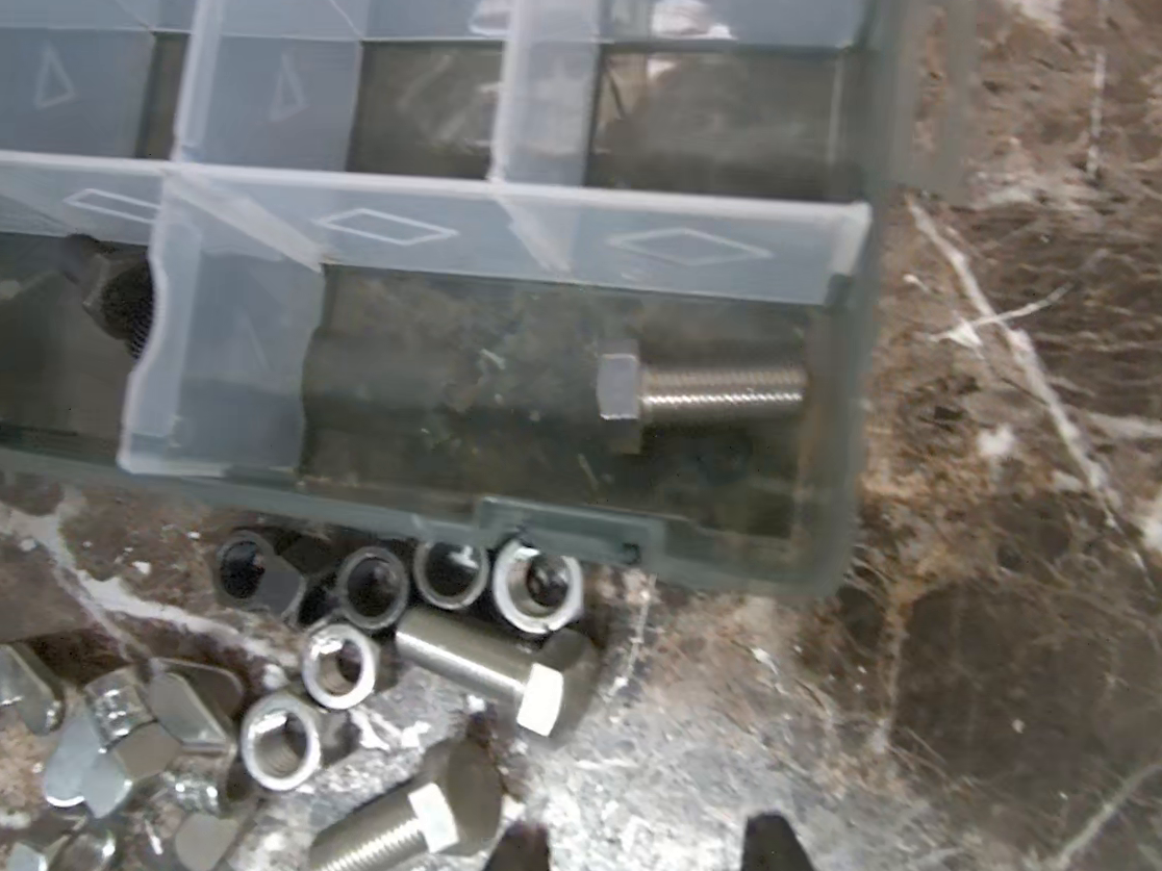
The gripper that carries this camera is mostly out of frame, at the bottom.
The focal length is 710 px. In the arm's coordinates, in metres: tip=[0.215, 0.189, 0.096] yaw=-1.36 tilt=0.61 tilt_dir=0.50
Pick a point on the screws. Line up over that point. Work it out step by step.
Screws: at (393, 833)
Where the gripper would land: (705, 705)
Offset right in the picture ≈ -0.076 m
Offset up in the picture ≈ -0.029 m
Picture right, in the arm's axes = (cos(yaw), sin(yaw)) = (cos(-1.36), sin(-1.36)) = (0.209, -0.978)
Picture up, in the arm's axes = (-sin(yaw), cos(yaw)) = (0.978, 0.209)
Move = offset right * picture right + offset up * picture up = -0.076 * (0.209, -0.978) + (-0.029) * (0.978, 0.209) = (-0.044, 0.068) m
New position = tip + move = (0.215, 0.189) + (-0.044, 0.068) = (0.171, 0.257) m
Distance to move = sqrt((-0.044)^2 + 0.068^2) = 0.081 m
Lined up already (within 0.02 m)? 0.081 >= 0.02, so no
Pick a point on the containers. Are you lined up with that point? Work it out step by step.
Containers: at (503, 238)
Where the gripper would land: (705, 705)
Offset right in the picture ≈ -0.041 m
Offset up in the picture ≈ 0.104 m
Picture right, in the arm's axes = (cos(yaw), sin(yaw)) = (cos(-1.36), sin(-1.36)) = (0.209, -0.978)
Picture up, in the arm's axes = (-sin(yaw), cos(yaw)) = (0.978, 0.209)
Move = offset right * picture right + offset up * picture up = -0.041 * (0.209, -0.978) + 0.104 * (0.978, 0.209) = (0.093, 0.062) m
New position = tip + move = (0.215, 0.189) + (0.093, 0.062) = (0.308, 0.251) m
Distance to move = sqrt(0.093^2 + 0.062^2) = 0.112 m
Lined up (within 0.02 m)? 0.112 >= 0.02, so no
